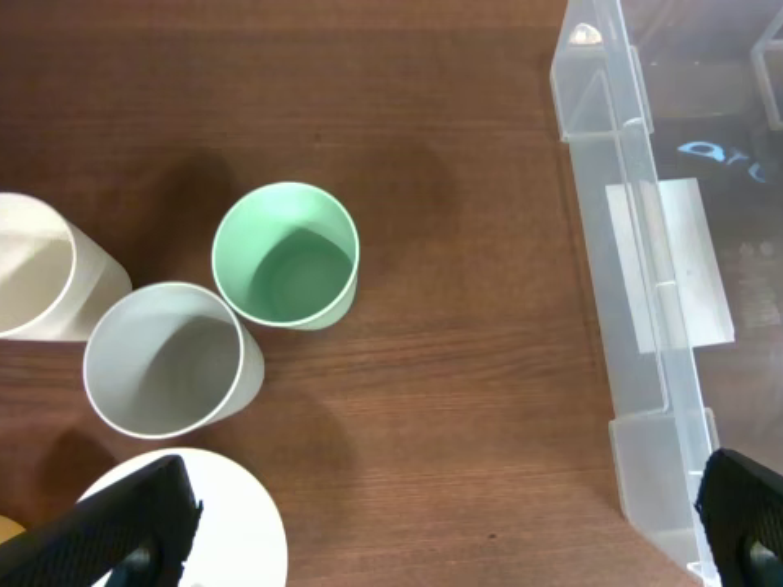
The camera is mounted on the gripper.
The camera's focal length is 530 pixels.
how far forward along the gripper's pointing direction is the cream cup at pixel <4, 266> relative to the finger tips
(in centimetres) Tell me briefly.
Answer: Around 20.7 centimeters forward.
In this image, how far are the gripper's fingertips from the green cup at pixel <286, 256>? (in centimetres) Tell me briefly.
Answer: approx 28.7 centimeters
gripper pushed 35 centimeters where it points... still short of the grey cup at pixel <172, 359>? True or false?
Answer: False.
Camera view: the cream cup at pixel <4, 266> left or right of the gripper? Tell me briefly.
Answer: My answer: left.
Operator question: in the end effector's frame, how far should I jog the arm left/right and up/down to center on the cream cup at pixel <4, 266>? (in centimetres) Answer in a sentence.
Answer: Go 26.0 centimeters to the left and 4.6 centimeters down.
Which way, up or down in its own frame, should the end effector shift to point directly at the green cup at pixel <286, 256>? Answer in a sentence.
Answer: In the gripper's frame, pointing straight at the green cup at pixel <286, 256> requires the gripper to move down.
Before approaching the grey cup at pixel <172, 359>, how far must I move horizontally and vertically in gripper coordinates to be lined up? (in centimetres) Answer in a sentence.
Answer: In the tool frame, pointing the fingers straight at the grey cup at pixel <172, 359> calls for a shift of 17.5 centimeters to the left and 10.7 centimeters down.
